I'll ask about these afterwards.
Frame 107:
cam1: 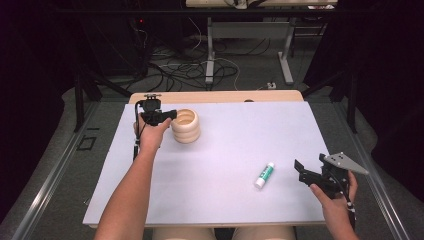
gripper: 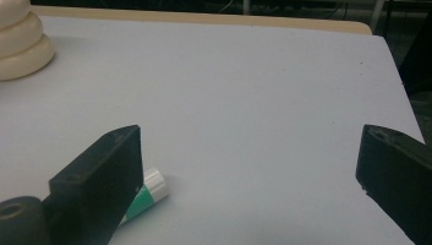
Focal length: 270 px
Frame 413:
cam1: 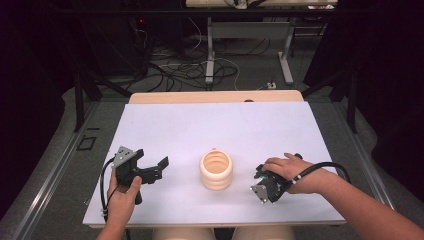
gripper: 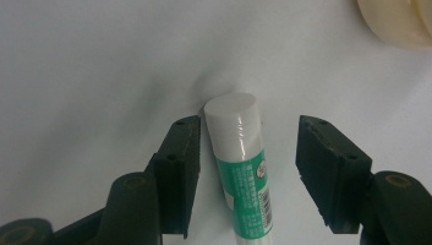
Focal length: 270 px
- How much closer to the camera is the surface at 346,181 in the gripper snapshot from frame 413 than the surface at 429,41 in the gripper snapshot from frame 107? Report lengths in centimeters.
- 95.1 cm.
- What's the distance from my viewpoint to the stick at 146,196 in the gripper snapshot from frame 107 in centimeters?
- 20.0 cm.
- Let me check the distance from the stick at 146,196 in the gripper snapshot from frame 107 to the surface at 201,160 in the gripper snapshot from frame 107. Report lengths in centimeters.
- 6.1 cm.
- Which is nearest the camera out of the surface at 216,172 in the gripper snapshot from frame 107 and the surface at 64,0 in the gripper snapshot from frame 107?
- The surface at 216,172 in the gripper snapshot from frame 107.
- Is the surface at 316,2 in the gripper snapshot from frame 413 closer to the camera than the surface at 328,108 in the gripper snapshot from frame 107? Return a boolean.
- True
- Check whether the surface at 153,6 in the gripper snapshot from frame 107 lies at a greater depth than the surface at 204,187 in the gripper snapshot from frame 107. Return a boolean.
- True
